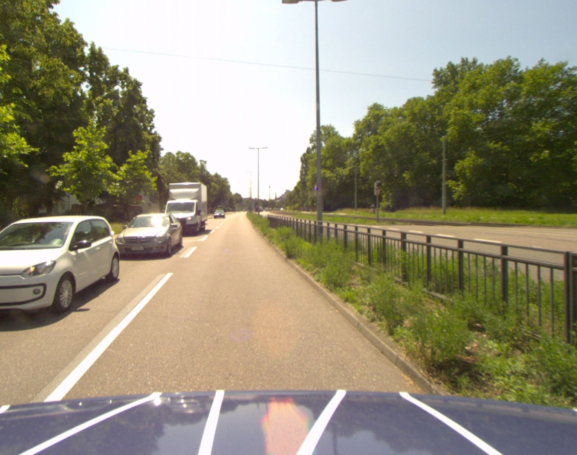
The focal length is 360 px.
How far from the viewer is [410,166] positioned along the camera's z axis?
70.1m

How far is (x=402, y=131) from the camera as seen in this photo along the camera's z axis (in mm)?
65707

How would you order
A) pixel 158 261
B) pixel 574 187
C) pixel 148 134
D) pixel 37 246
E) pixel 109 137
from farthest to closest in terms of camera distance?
pixel 574 187
pixel 148 134
pixel 109 137
pixel 158 261
pixel 37 246

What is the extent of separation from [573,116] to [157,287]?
73.5m

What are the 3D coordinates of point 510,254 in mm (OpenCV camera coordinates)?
(7131, 860, 13709)

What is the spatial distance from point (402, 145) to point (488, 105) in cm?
1390

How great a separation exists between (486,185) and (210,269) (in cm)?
5887

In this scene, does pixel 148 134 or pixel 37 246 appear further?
pixel 148 134

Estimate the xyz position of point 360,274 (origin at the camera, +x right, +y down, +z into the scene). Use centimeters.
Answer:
(124, 87, 720)

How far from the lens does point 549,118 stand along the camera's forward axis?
5767 cm

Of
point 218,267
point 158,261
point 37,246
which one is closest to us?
point 37,246

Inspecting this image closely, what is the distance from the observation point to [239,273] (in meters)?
9.02

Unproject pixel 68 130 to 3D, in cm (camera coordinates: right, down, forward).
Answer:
(-1460, -637, 2105)

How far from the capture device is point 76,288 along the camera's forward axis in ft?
17.6

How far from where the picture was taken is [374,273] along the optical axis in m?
7.27

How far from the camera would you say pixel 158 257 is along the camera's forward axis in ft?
36.2

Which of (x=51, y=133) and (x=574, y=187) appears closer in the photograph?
(x=51, y=133)

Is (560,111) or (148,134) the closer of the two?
(148,134)

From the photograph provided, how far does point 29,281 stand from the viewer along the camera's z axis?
4567 millimetres

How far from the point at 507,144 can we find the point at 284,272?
196 ft

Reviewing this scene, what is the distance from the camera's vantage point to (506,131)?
57.9 metres

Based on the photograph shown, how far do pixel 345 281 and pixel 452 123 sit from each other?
66309 mm

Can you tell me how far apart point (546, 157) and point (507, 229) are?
35880mm
